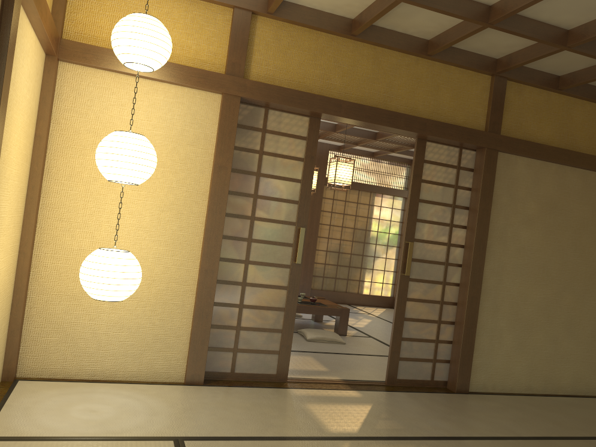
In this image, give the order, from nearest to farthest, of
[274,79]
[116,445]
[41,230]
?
[116,445] < [41,230] < [274,79]

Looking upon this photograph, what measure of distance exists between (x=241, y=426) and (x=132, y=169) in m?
1.70

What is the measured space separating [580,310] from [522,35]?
2.86m

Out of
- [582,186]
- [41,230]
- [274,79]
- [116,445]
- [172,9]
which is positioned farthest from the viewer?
[582,186]

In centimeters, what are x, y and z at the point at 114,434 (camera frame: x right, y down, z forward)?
(-102, 117, 294)

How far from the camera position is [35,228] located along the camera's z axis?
12.1 ft

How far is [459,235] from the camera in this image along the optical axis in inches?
195

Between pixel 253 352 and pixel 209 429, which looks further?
pixel 253 352

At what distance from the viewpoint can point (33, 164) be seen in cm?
361

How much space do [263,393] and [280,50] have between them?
8.79 ft

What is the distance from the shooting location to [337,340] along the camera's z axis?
629cm

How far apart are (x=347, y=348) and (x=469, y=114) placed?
290 cm

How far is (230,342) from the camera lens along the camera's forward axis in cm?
430

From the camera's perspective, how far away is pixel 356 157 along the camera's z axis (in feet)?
33.8

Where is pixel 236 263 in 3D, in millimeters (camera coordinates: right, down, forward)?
(-495, 327, 4299)

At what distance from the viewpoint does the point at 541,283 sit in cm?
511

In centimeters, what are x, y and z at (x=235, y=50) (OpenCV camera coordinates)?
(-48, -133, 408)

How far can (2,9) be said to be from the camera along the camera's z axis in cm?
237

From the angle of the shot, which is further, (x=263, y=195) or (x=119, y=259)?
(x=263, y=195)

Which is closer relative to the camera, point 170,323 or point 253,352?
point 170,323

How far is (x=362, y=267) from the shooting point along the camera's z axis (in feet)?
34.1

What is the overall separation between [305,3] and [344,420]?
3136mm

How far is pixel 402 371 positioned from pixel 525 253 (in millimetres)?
1625
